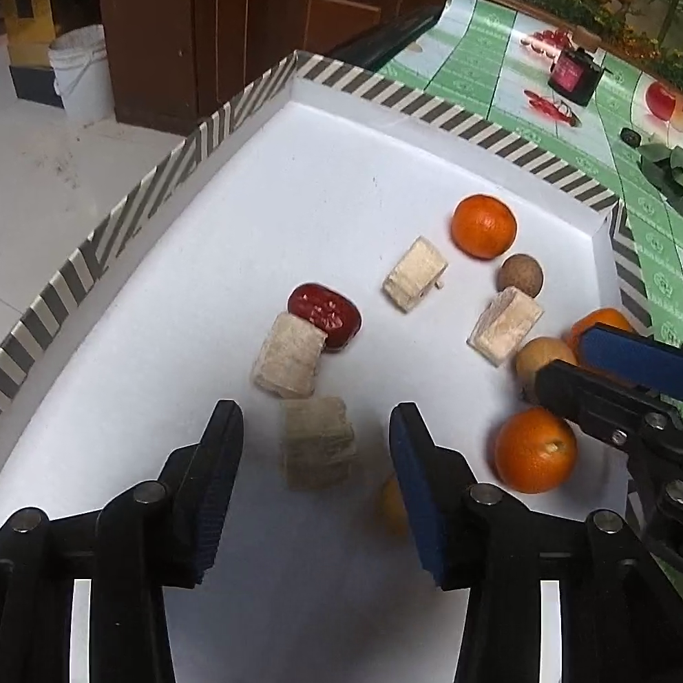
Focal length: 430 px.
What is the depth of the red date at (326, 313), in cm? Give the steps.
Physical size ≈ 2.6 cm
Edges: (300, 286), (351, 339)
Size in the image = √((351 - 300)² + (339 - 286)²) = 74 px
Distance from the camera = focal length · physical size / size in the image = 430 · 2.6 / 74 = 15.1 cm
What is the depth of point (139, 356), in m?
0.143
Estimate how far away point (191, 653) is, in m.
0.093
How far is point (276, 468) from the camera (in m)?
0.132
